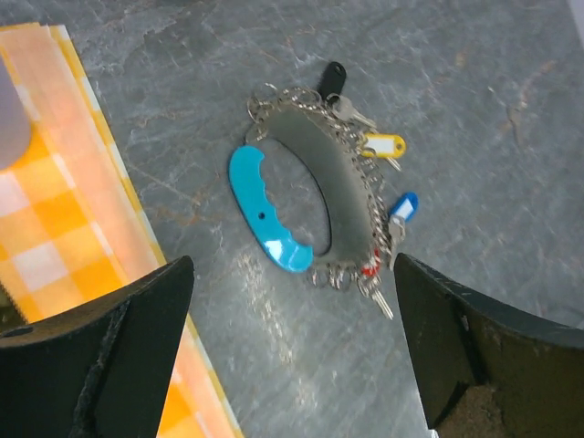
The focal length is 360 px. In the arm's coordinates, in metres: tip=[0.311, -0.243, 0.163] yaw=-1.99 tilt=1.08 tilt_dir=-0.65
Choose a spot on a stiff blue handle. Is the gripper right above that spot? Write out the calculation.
Stiff blue handle: pixel (288, 255)
Where the gripper would land: (221, 270)
Offset right in the image ≈ 0.055 m
Offset up in the image ≈ 0.012 m
Image right, in the arm's axes = (cos(yaw), sin(yaw)) = (cos(-1.99), sin(-1.99)) = (-0.407, -0.913)
Image up, in the arm's axes = (-sin(yaw), cos(yaw)) = (0.913, -0.407)
Move = offset right * image right + offset up * image up = 0.055 * (-0.407, -0.913) + 0.012 * (0.913, -0.407) = (-0.011, -0.055) m
Target = tip + move = (0.311, -0.243) + (-0.011, -0.055) = (0.300, -0.298) m
Length of the move = sqrt((-0.011)^2 + (-0.055)^2) = 0.056 m
Lined up (within 0.02 m)? 0.056 >= 0.02, so no
